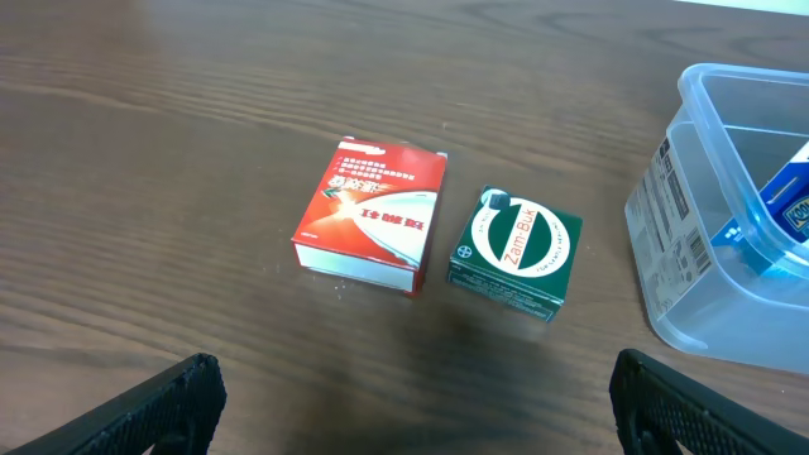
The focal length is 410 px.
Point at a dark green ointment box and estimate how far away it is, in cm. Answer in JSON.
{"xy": [515, 250], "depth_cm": 22.6}
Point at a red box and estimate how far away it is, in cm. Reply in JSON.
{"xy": [363, 229], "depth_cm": 22.6}
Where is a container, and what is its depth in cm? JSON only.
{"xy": [698, 206], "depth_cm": 19.2}
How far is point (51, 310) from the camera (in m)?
0.220
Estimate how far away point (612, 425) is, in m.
0.198
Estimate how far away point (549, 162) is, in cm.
31.0
